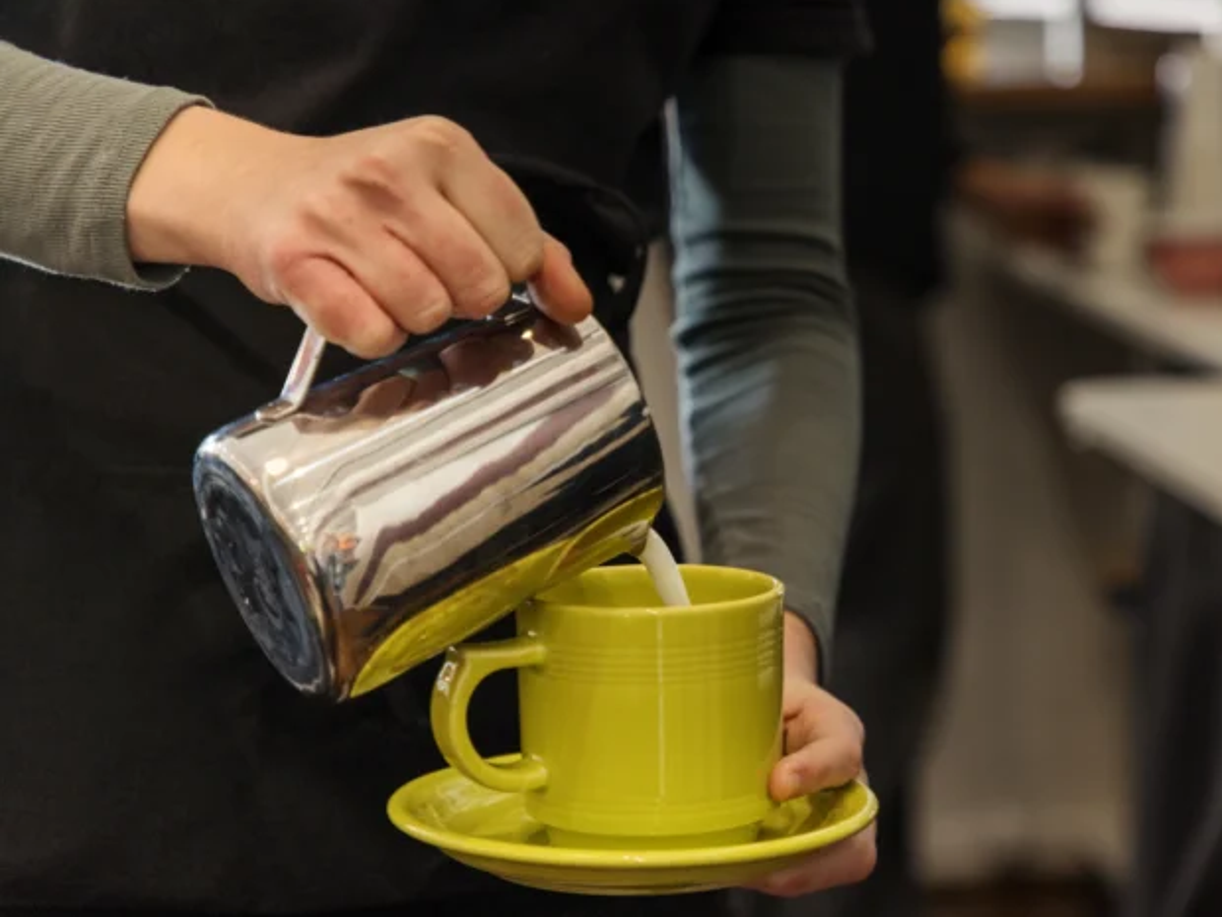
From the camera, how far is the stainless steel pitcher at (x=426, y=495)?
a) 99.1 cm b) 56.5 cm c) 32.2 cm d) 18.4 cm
a
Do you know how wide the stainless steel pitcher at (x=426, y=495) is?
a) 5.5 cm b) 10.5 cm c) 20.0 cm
b
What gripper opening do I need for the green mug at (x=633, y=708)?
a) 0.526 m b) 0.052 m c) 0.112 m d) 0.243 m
c
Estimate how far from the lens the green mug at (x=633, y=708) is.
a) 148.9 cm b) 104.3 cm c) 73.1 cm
b
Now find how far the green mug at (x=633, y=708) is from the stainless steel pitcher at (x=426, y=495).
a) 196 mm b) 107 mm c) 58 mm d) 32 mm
b
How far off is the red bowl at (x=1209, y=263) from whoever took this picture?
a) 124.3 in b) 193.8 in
a
